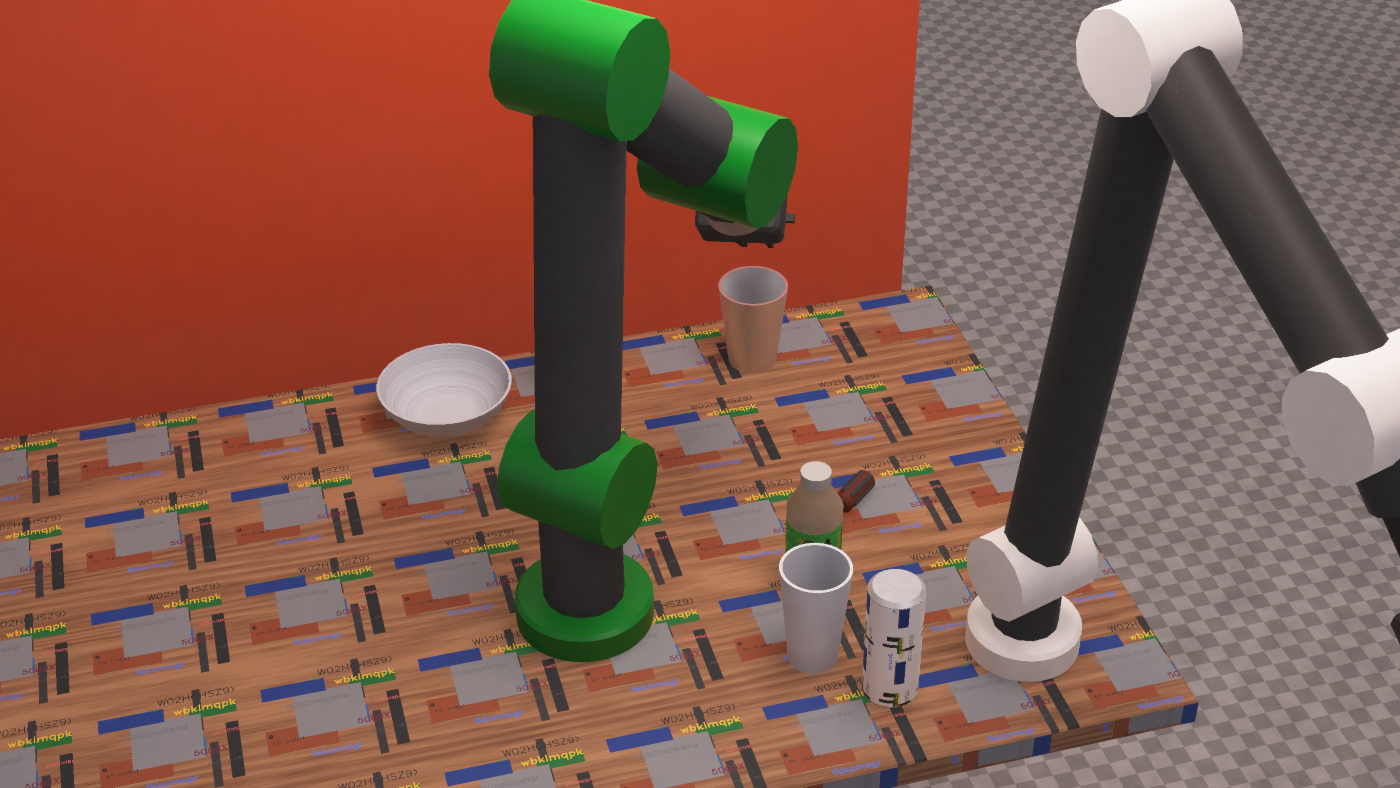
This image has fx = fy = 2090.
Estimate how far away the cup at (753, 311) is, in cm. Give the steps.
True size ≈ 12.0 cm
Endpoints: (753, 266), (753, 372)
Size in pixels = 372 − 266 = 106 px
Depth = focal length × true size / size in pixels = 2090 × 12.0 / 106 = 236.6 cm
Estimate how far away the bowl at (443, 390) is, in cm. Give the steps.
True size ≈ 14.4 cm
Endpoints: (377, 390), (509, 390)
Size in pixels = 509 − 377 = 132 px
Depth = focal length × true size / size in pixels = 2090 × 14.4 / 132 = 228.0 cm
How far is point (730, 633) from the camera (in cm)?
203.3
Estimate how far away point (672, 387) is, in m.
2.35
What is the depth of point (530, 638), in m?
2.01
